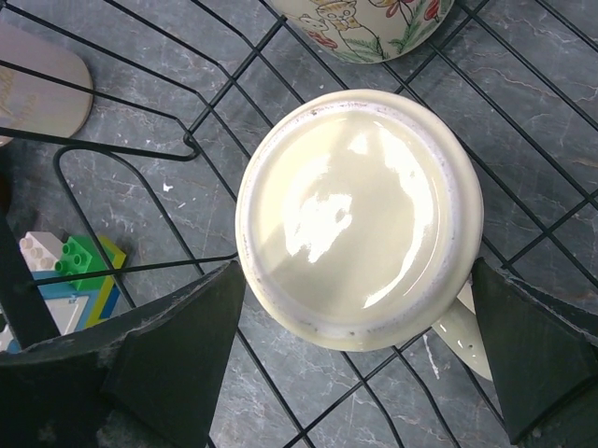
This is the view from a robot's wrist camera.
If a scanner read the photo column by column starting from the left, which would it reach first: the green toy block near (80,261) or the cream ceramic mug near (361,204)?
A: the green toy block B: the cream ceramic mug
A

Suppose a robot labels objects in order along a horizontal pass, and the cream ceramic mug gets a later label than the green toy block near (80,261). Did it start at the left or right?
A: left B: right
A

